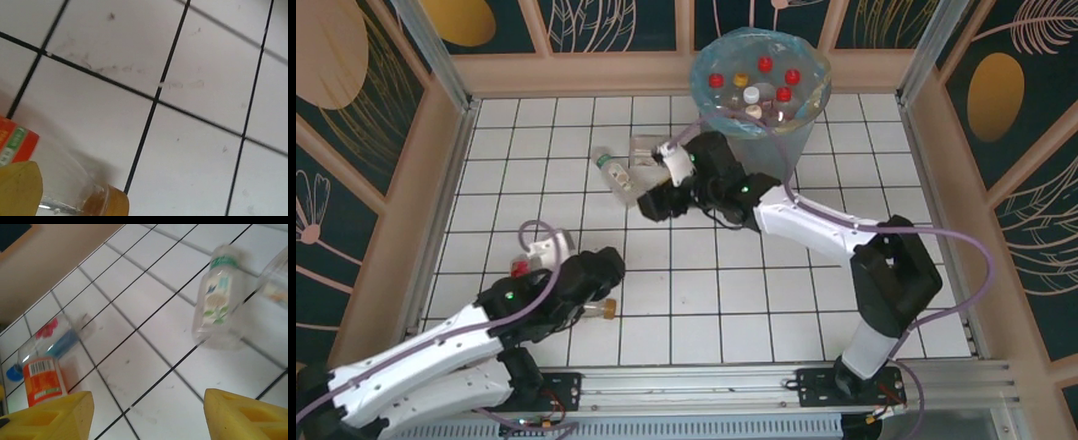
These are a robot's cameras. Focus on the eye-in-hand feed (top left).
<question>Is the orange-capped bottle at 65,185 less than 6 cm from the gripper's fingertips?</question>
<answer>No.</answer>
